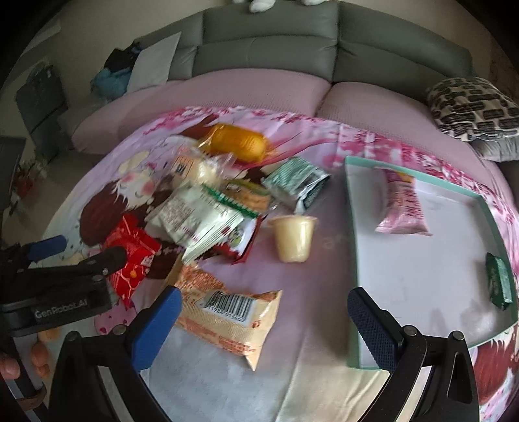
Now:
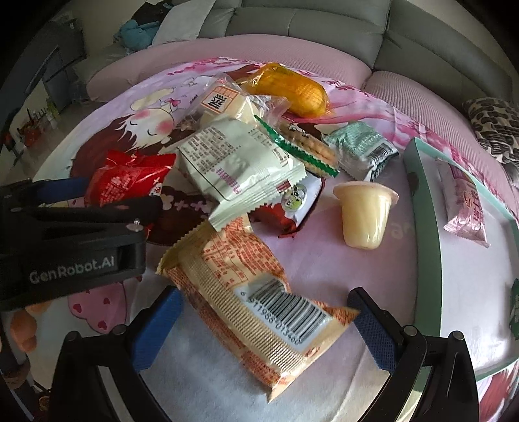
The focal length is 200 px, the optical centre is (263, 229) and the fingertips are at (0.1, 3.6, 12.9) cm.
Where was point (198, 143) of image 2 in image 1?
[170, 209]
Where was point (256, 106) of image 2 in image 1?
[210, 167]
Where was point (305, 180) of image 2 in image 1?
[243, 222]
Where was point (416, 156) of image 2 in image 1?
[345, 176]
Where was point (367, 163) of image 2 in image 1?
[295, 195]
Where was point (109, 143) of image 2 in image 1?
[107, 205]
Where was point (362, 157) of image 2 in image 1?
[291, 192]
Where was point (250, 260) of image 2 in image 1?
[202, 286]
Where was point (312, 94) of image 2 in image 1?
[253, 144]
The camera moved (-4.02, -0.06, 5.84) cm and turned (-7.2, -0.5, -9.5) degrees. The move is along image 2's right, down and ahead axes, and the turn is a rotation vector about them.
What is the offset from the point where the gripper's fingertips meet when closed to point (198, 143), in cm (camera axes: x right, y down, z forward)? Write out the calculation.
In image 1: (170, 209)
Lens distortion: too large to triangulate
Estimated depth: about 11.0 cm
Right of the camera: about -3.9 cm
Down from the camera: about -5.2 cm
From the fingertips = (right, down, depth) - fingertips = (-3.9, -5.2, 11.0) - (0.1, 3.6, 12.9) = (-4.0, -8.8, -1.9) cm
Would the fingertips close on that exact spot? no
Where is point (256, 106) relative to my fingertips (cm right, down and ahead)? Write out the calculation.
In image 1: (210, 167)
Lens distortion: too large to triangulate
Estimated depth: about 14.9 cm
Right of the camera: about -0.5 cm
Down from the camera: about -10.6 cm
From the fingertips = (right, down, depth) - fingertips = (-0.5, -10.6, 14.9) - (0.1, 3.6, 12.9) = (-0.6, -14.2, 2.0) cm
Would the fingertips close on that exact spot? no
